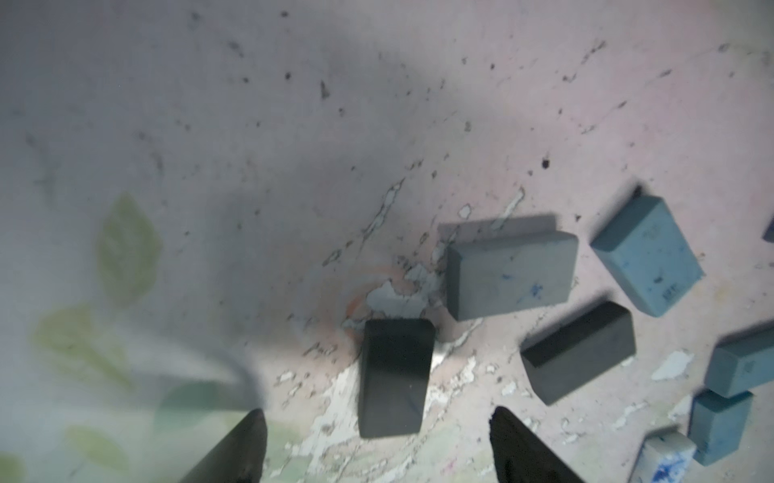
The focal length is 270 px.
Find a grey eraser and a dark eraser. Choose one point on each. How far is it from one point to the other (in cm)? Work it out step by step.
Grey eraser: pixel (506, 275), depth ~ 9.0 cm
Dark eraser: pixel (592, 343), depth ~ 10.8 cm
Offset in the image plane ~ 5.1 cm
Depth offset = 10.8 - 9.0 = 1.8 cm
Straight-line distance = sqrt(offset in the image plane**2 + depth offset**2) = sqrt(5.1**2 + 1.8**2) = 5.4 cm
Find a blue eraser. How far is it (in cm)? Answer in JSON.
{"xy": [641, 247], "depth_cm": 9.9}
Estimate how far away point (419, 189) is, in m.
0.084
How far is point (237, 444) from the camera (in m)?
0.076
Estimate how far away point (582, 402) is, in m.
0.132
